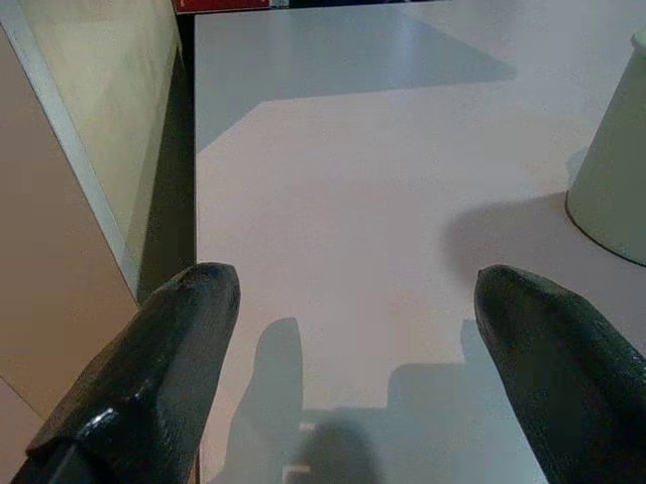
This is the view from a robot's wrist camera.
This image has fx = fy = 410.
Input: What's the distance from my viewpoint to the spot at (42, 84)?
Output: It's roughly 160 millimeters from the lens.
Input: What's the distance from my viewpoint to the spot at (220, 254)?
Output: It's roughly 205 millimeters from the lens.
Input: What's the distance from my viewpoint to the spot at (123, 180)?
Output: It's roughly 244 millimeters from the lens.
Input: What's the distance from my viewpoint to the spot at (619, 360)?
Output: It's roughly 63 millimeters from the lens.
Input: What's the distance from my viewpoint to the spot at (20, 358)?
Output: It's roughly 239 millimeters from the lens.
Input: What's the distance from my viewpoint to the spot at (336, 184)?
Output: It's roughly 250 millimeters from the lens.
